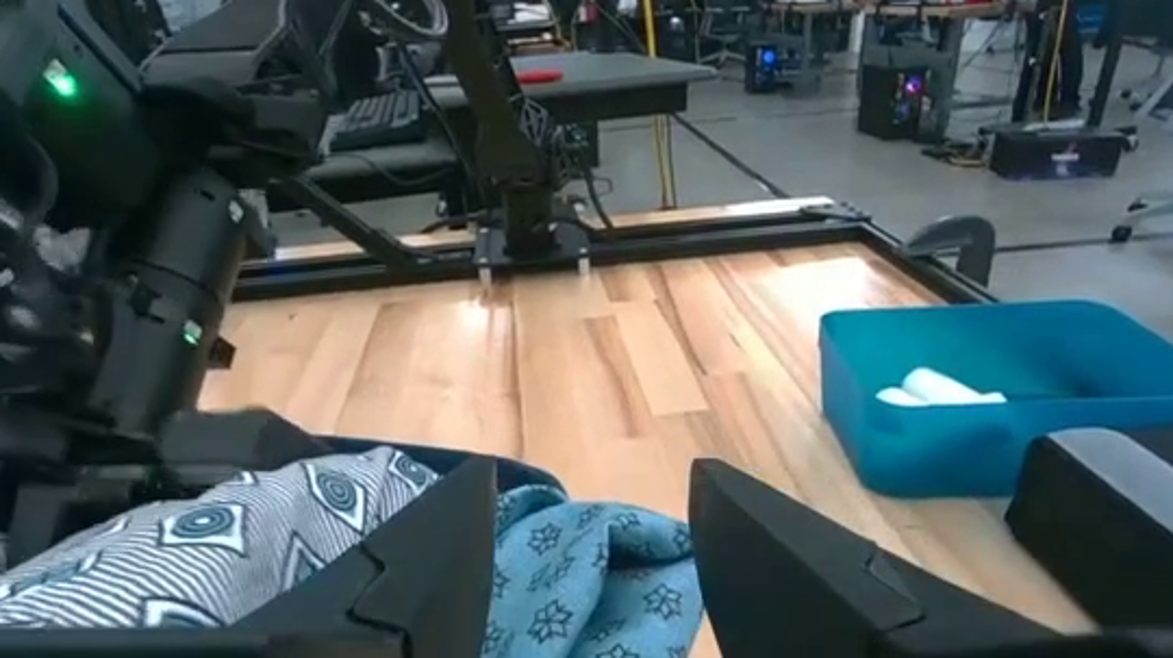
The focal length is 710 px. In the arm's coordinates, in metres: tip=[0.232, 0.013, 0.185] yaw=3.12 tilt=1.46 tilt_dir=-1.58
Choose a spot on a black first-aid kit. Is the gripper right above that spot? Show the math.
Black first-aid kit: at (1126, 502)
Spot straight below the gripper: below the image
Offset right in the image ≈ 0.230 m
Offset up in the image ≈ 0.153 m
Image right, in the arm's axes = (cos(yaw), sin(yaw)) = (cos(3.12), sin(3.12)) = (-1.000, 0.022)
Image up, in the arm's axes = (-sin(yaw), cos(yaw)) = (-0.022, -1.000)
Move = offset right · image right + offset up · image up = 0.230 · (-1.000, 0.022) + 0.153 · (-0.022, -1.000) = (-0.233, -0.148) m
New position = tip + move = (0.232, 0.013) + (-0.233, -0.148) = (-0.001, -0.135) m
Distance to move = √((-0.233)² + (-0.148)²) = 0.276 m
Lined up (within 0.02 m)? 0.276 ≥ 0.02, so no
